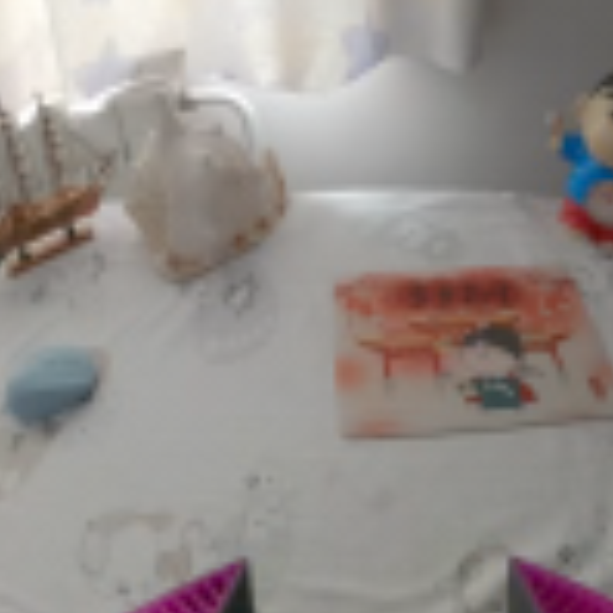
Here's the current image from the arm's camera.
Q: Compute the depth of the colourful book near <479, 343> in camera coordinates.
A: 49.6 cm.
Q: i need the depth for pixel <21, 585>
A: 34.6 cm.
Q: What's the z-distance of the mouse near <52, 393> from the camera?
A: 46.2 cm.
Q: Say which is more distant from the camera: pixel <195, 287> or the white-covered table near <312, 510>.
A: Pixel <195, 287>.
